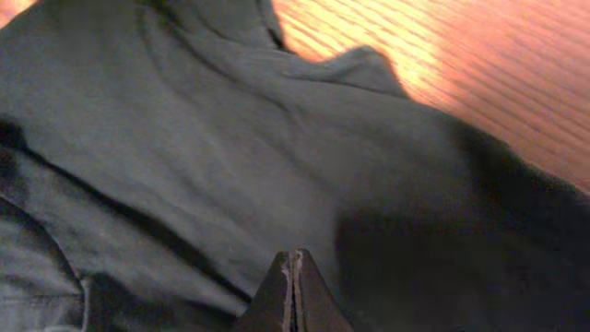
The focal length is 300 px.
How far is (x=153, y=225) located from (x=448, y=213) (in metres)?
0.14

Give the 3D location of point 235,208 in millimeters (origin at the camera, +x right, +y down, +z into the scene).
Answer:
(-28, 22, 146)

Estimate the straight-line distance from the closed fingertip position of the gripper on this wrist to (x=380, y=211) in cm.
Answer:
6.1

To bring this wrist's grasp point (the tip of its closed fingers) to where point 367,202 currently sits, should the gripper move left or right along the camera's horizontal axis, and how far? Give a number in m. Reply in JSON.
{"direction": "right", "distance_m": 0.035}

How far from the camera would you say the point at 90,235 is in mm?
152

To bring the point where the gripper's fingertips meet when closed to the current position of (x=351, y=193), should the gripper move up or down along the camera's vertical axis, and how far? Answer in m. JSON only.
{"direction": "up", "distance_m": 0.021}

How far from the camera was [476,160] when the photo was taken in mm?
138

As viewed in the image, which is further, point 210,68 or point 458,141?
point 210,68

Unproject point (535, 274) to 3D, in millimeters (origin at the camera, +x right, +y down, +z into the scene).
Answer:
(103, 47, 125)

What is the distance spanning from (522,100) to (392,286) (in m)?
0.11

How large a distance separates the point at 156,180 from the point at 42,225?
6.5 centimetres

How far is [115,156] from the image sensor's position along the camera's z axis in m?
0.16

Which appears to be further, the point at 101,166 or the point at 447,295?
the point at 101,166

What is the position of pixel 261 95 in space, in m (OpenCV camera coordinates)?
(-0.016, -0.037, 0.158)

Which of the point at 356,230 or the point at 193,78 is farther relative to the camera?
the point at 193,78

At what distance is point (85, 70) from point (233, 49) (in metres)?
0.09

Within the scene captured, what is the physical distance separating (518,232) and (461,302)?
0.04 metres

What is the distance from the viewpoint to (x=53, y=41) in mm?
179

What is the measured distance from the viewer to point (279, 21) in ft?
0.55

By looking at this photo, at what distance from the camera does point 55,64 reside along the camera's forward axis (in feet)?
0.58

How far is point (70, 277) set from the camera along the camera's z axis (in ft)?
0.47

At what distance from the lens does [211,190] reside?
15.0 cm

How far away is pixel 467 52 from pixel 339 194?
3.80 inches

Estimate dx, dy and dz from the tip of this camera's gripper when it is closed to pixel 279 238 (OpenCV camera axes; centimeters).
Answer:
(-0.6, -0.1, 4.3)

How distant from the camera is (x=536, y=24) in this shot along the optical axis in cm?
14.7
